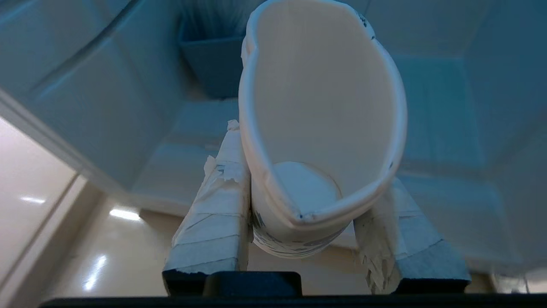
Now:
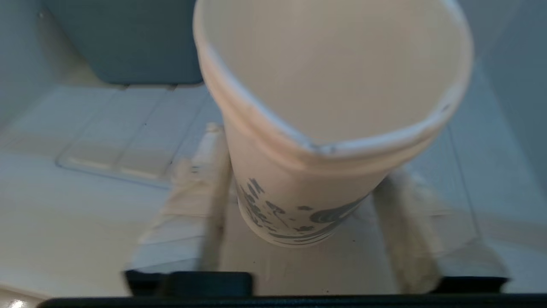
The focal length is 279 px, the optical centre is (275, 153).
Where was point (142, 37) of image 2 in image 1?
[235, 70]
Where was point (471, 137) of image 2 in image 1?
[452, 118]
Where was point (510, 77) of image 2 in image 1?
[479, 75]
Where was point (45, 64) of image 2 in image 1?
[176, 91]
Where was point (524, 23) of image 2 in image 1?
[487, 39]
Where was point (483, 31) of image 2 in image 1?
[468, 38]
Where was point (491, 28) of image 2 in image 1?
[471, 37]
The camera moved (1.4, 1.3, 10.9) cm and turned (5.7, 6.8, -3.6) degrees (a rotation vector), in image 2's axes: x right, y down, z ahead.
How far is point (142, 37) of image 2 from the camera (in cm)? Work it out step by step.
Same point in image 1: (235, 70)
Lens distortion: small
With the camera's turn undone = (235, 70) rotated by (-5.7, -6.8, 3.6) degrees = (206, 95)
Disparity in x = 206 - 142 = 64 px
Pixels from centre = 206 - 275 = -69 px
Depth = (focal length * move right - pixels from centre * move ahead) / disparity = (279 * 1.4 - (-69) * 10.9) / 64 = (390.6 - (-752.1)) / 64 = 1142.7 / 64 = 17.9 cm
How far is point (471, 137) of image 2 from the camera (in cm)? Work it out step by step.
Same point in image 1: (452, 118)
Lens distortion: small
With the camera's turn undone = (452, 118) rotated by (-5.7, -6.8, 3.6) degrees = (409, 157)
Disparity in x = 409 - 471 = -62 px
Pixels from centre = 409 - 275 = 134 px
Depth = (focal length * move right - pixels from centre * move ahead) / disparity = (279 * 1.4 - 134 * 10.9) / (-62) = (390.6 - 1460.6) / (-62) = -1070 / (-62) = 17.3 cm
